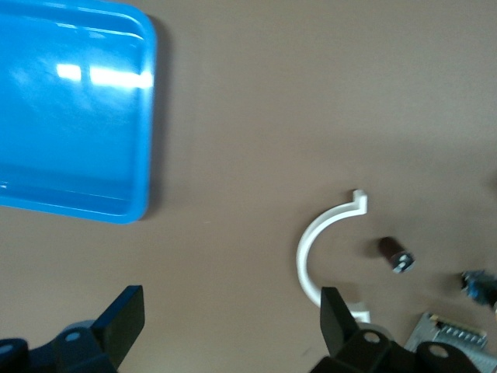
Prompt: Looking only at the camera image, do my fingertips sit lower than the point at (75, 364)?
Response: No

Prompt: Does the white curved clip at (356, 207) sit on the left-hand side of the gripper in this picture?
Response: No

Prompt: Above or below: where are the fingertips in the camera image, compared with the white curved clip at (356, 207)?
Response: Below

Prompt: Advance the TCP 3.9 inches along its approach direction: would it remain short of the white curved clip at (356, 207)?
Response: Yes

